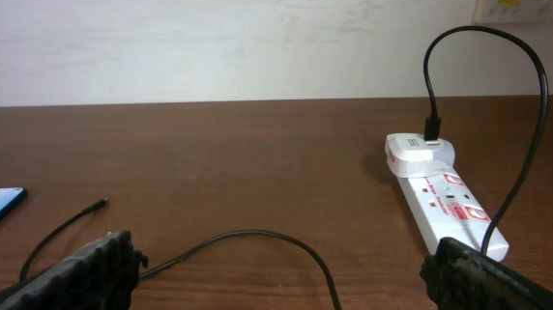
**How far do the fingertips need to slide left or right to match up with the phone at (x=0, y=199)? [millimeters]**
Roughly 344 millimeters left for the phone at (x=0, y=199).

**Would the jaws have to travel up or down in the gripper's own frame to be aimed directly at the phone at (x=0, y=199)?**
The gripper should go down.

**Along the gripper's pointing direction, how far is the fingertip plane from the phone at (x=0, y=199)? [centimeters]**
23.3 centimeters or so.

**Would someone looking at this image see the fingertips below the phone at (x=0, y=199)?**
Yes.

